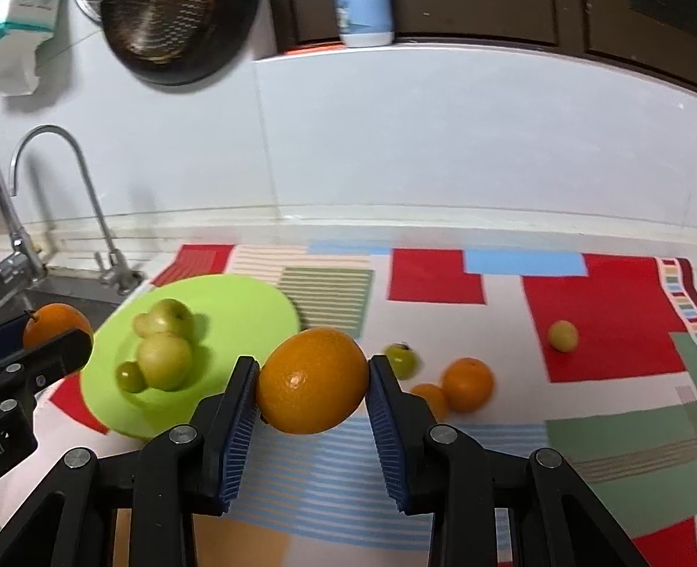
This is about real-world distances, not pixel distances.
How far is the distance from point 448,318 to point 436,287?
49mm

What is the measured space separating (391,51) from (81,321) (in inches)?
14.63

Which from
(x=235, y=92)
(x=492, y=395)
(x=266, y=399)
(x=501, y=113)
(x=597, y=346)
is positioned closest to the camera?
(x=266, y=399)

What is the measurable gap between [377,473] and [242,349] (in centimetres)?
17.0

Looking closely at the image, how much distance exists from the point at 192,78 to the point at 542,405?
0.50m

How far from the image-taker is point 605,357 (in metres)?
0.28

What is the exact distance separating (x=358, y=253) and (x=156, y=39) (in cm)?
35.8

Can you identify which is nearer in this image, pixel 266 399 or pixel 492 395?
pixel 266 399

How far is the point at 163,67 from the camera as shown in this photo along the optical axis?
1.090 feet

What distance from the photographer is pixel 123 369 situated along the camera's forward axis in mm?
272

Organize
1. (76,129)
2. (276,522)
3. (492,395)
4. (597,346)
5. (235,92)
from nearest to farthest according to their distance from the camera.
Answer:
(276,522) → (492,395) → (597,346) → (235,92) → (76,129)

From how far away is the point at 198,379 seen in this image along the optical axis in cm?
29.6

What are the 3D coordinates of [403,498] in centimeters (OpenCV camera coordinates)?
(1.2, 4.3, 6.4)

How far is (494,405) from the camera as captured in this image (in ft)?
0.86

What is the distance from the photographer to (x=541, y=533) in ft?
0.15

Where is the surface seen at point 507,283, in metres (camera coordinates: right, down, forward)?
(0.181, 0.001, 0.387)

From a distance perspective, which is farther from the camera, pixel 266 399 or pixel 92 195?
pixel 92 195

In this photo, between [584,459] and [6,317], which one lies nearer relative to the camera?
[584,459]

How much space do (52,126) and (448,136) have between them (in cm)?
46.1

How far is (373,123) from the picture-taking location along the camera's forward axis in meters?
0.38

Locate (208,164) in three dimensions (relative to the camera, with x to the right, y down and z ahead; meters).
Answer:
(-0.184, -0.157, 0.438)

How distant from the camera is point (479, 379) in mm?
247

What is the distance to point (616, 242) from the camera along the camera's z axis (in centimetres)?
38.3
